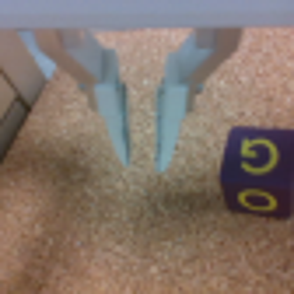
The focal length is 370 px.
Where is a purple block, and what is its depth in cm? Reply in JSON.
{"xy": [257, 173], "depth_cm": 18.1}
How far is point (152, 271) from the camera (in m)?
0.201
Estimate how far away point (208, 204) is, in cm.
21.6
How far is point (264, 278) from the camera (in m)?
0.183
